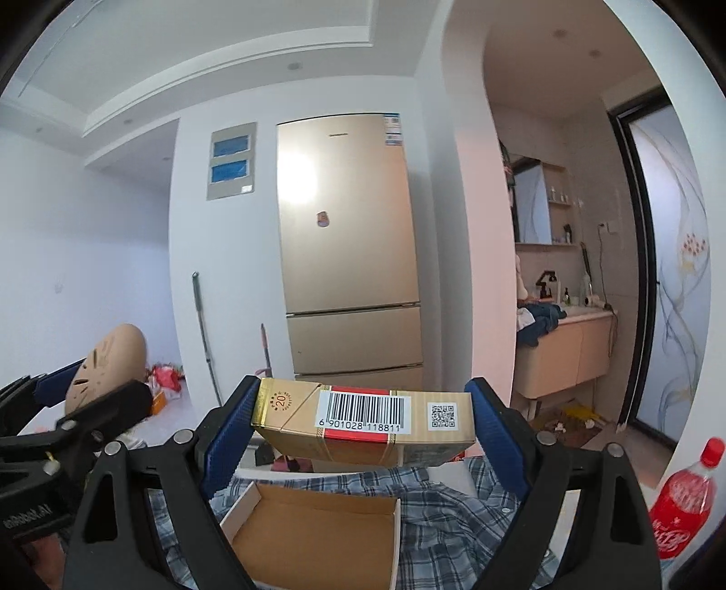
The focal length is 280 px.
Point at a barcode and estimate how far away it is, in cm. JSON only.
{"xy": [341, 410], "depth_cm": 9.9}
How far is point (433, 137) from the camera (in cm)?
135.2
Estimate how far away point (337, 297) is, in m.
1.056
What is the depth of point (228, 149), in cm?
144.4
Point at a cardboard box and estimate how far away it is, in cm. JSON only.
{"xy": [313, 420], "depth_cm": 9.6}
